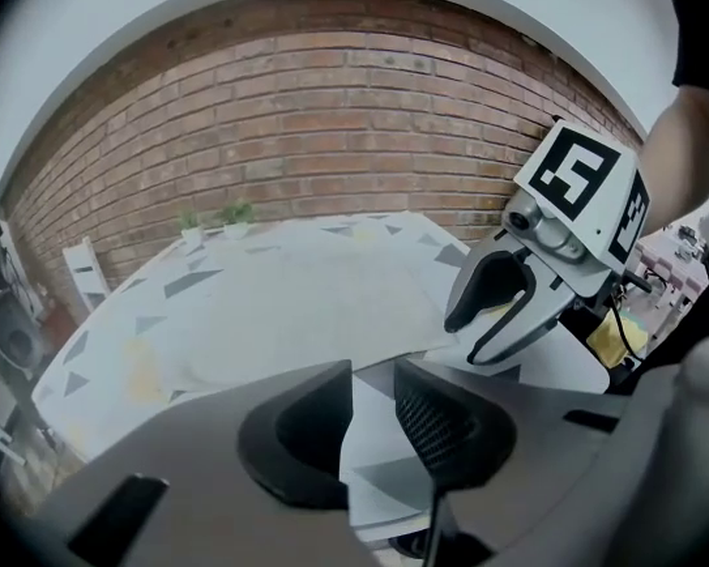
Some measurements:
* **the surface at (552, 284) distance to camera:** 99 mm
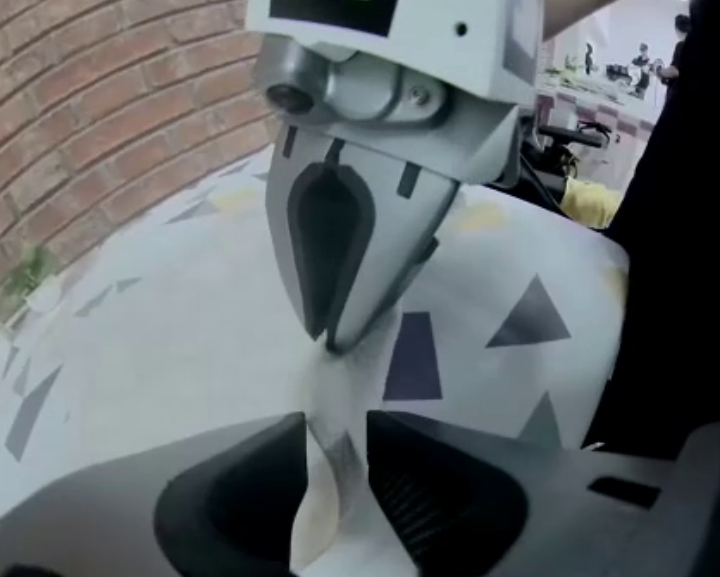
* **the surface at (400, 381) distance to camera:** 143 mm
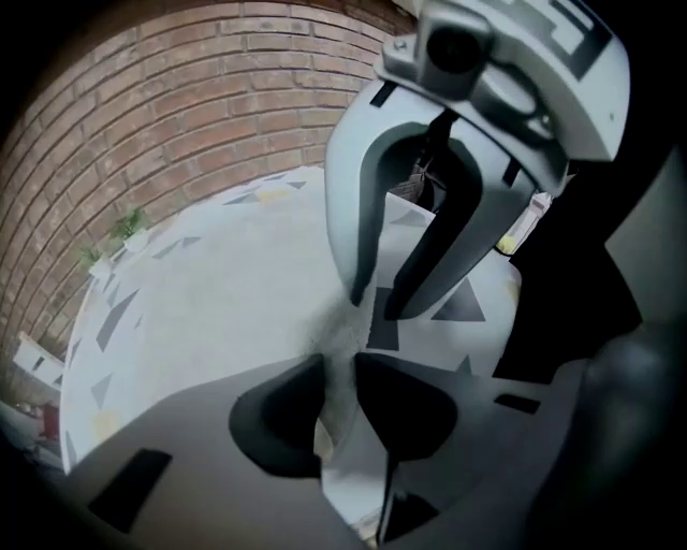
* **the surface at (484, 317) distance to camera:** 124 mm
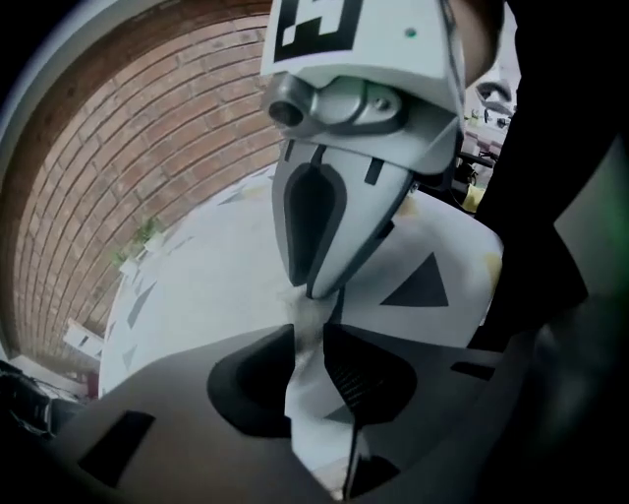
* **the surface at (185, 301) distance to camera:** 166 mm
